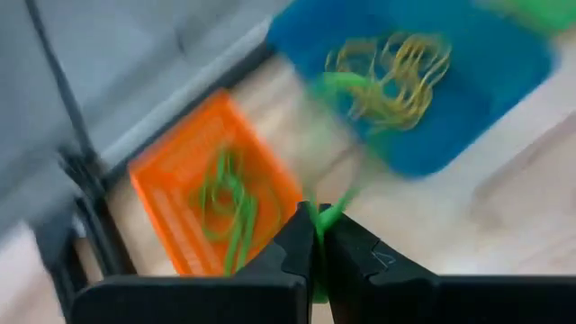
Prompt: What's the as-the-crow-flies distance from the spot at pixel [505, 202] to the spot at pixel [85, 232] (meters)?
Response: Straight line: 0.396 meters.

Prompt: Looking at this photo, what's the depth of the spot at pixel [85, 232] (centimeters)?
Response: 30.3 centimeters.

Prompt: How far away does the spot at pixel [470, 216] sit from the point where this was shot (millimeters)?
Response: About 235 millimeters.

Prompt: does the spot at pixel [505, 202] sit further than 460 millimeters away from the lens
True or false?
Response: false

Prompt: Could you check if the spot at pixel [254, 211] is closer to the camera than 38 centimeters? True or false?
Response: true

